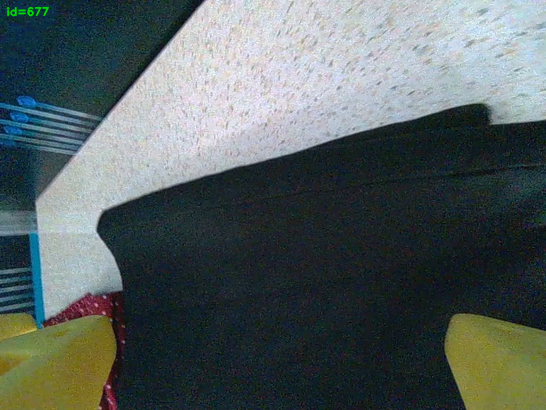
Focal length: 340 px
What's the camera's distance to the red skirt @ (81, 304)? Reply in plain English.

The distance between the camera and the red skirt @ (81, 304) comes out to 43.4cm.

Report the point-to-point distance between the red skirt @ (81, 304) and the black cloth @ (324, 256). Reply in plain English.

From the red skirt @ (81, 304) to the black cloth @ (324, 256) it is 37.5cm.

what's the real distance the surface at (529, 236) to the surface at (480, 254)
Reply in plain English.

The estimated distance from the surface at (480, 254) to the surface at (529, 236) is 2.1cm.

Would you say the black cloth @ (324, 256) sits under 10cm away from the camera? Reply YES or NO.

NO

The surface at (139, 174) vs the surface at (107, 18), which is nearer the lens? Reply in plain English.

The nearer to the camera, of the surface at (139, 174) and the surface at (107, 18), is the surface at (107, 18).

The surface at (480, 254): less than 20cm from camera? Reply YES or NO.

YES

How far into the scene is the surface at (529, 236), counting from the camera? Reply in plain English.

Along the camera's viewing axis, the surface at (529, 236) is 14.2cm out.

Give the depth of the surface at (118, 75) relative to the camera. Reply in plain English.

Seen from the camera, the surface at (118, 75) lies at a depth of 38.0cm.

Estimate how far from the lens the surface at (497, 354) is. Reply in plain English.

The picture puts the surface at (497, 354) at a depth of 7.3cm.

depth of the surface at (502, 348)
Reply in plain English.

Seen from the camera, the surface at (502, 348) lies at a depth of 7.1cm.

